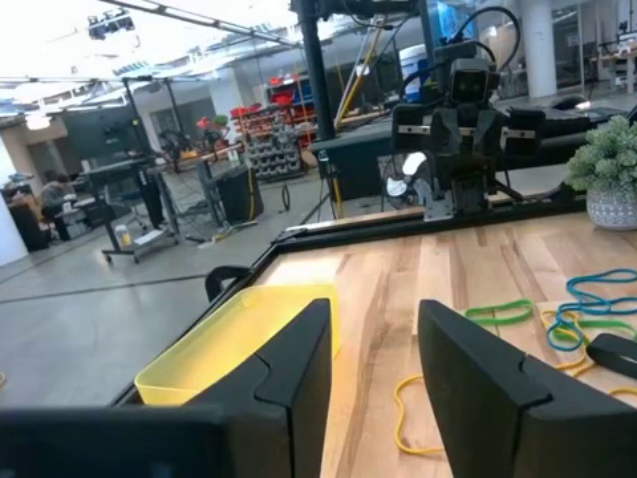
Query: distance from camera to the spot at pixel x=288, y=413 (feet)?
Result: 0.2
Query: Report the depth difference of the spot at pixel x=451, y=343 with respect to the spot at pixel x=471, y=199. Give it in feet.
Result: -1.6
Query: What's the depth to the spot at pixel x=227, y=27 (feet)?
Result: 12.9
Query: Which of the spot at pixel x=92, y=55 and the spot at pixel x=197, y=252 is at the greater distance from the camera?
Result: spot at pixel x=92, y=55
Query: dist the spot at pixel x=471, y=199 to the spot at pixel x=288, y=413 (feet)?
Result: 1.8
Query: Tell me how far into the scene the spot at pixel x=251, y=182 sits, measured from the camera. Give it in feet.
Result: 12.0
